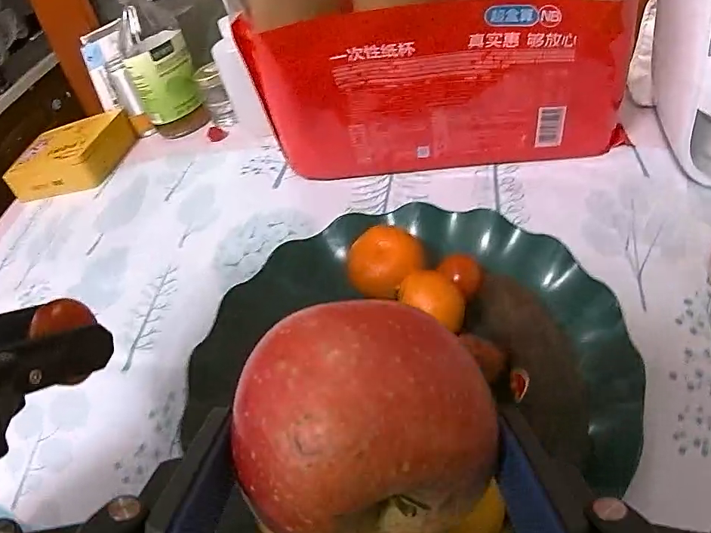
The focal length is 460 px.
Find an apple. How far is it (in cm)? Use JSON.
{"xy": [365, 420], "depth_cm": 8.9}
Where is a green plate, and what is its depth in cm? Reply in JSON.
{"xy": [303, 274], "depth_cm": 28.9}
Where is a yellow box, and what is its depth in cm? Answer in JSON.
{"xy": [68, 158], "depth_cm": 42.9}
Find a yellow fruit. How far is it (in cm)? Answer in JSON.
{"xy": [483, 529], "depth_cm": 15.6}
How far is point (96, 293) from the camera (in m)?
0.342
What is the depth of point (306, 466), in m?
0.088
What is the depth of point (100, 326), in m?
0.154
